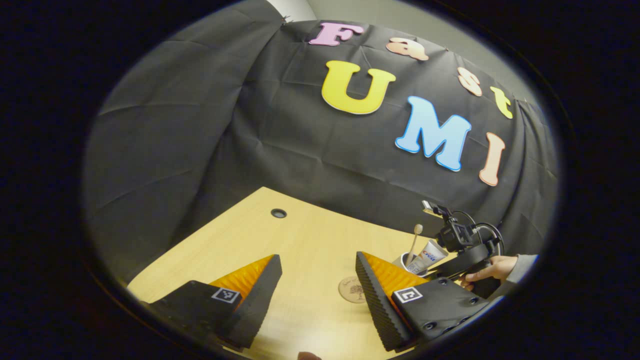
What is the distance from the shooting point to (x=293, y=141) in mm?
815

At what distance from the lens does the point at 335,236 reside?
560mm

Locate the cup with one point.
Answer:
(406,260)

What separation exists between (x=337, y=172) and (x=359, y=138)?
22.8cm

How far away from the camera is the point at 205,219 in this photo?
930mm

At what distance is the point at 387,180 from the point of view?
76.5 centimetres

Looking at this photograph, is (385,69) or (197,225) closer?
(385,69)

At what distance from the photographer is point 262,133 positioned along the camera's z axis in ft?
2.762

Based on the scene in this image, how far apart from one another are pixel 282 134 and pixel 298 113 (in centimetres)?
16.0

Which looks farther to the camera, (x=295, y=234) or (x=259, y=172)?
(x=259, y=172)

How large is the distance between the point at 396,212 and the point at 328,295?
2.092 feet

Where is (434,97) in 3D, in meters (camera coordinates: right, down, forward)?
(0.628, -0.542, 0.583)

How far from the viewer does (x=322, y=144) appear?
79.2cm

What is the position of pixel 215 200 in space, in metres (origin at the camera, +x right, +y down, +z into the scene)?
(-0.749, 0.130, 0.970)

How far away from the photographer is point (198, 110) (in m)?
0.567

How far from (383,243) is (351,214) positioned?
0.295 m

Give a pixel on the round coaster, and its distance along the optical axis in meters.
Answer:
(351, 289), 0.332 meters

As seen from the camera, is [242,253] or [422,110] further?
[422,110]

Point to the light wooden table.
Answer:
[300, 240]

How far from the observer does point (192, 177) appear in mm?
714
